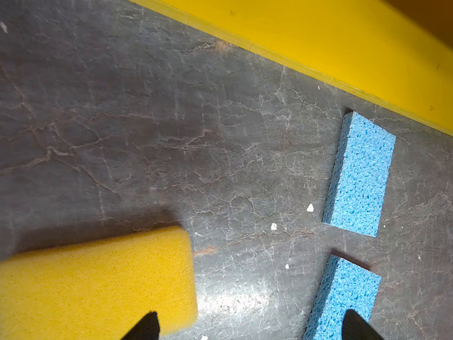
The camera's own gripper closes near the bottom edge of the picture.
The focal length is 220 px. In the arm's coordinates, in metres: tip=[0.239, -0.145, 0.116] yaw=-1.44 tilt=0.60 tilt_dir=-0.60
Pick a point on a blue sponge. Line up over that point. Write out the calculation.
Blue sponge: pixel (352, 209)
Going straight down, the gripper lands at: (195, 255)
Offset right in the image ≈ 0.170 m
Offset up in the image ≈ 0.032 m
Image right, in the arm's axes = (cos(yaw), sin(yaw)) = (cos(-1.44), sin(-1.44)) = (0.130, -0.991)
Image up, in the arm's axes = (-sin(yaw), cos(yaw)) = (0.991, 0.130)
Move = offset right × image right + offset up × image up = 0.170 × (0.130, -0.991) + 0.032 × (0.991, 0.130) = (0.054, -0.164) m
New position = tip + move = (0.239, -0.145) + (0.054, -0.164) = (0.293, -0.309) m
Length of the move = √(0.054² + (-0.164)²) = 0.173 m
Lined up already (within 0.02 m)? 0.173 ≥ 0.02, so no
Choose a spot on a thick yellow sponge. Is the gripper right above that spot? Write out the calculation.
Thick yellow sponge: pixel (66, 297)
Going straight down, the gripper lands at: (195, 255)
Offset right in the image ≈ -0.084 m
Offset up in the image ≈ -0.008 m
Image right, in the arm's axes = (cos(yaw), sin(yaw)) = (cos(-1.44), sin(-1.44)) = (0.130, -0.991)
Image up, in the arm's axes = (-sin(yaw), cos(yaw)) = (0.991, 0.130)
Move = offset right × image right + offset up × image up = -0.084 × (0.130, -0.991) + (-0.008) × (0.991, 0.130) = (-0.019, 0.082) m
New position = tip + move = (0.239, -0.145) + (-0.019, 0.082) = (0.220, -0.063) m
Length of the move = √((-0.019)² + 0.082²) = 0.084 m
Lined up (within 0.02 m)? 0.084 ≥ 0.02, so no
